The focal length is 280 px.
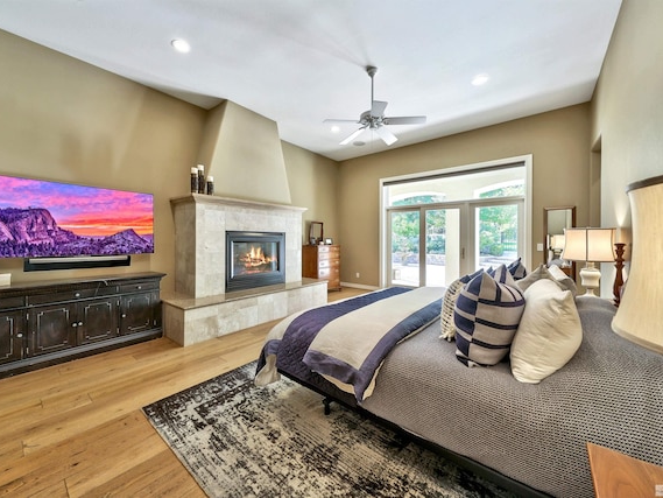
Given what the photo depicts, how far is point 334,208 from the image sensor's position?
22.9ft

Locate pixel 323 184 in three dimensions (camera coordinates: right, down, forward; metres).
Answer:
(-0.19, -1.51, 6.65)

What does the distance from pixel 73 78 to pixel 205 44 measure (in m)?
1.61

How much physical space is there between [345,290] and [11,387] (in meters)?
5.14

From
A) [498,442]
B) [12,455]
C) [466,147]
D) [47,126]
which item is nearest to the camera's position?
[498,442]

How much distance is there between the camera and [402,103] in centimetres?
406

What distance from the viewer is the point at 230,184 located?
4.10 m

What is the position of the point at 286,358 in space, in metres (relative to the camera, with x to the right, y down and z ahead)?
(-0.33, 0.78, 2.01)

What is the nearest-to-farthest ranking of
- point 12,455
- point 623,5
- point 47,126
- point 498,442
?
1. point 498,442
2. point 12,455
3. point 623,5
4. point 47,126

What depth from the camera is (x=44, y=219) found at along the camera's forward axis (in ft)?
9.13

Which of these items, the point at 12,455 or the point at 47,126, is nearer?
the point at 12,455

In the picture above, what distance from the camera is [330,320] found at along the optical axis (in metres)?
2.01

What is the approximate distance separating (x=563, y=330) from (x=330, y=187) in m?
5.99

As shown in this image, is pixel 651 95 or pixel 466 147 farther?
pixel 466 147

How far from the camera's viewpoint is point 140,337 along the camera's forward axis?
3292 millimetres

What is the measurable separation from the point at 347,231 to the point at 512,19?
4.83 metres

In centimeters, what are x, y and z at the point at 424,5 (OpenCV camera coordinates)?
(78, -204, 237)

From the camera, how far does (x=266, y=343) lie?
2.14 meters

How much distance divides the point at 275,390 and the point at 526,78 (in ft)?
14.7

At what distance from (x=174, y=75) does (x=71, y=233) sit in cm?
215

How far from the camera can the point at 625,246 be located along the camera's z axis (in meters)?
2.18

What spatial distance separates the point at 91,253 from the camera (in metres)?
3.09

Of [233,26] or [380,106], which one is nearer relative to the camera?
[233,26]
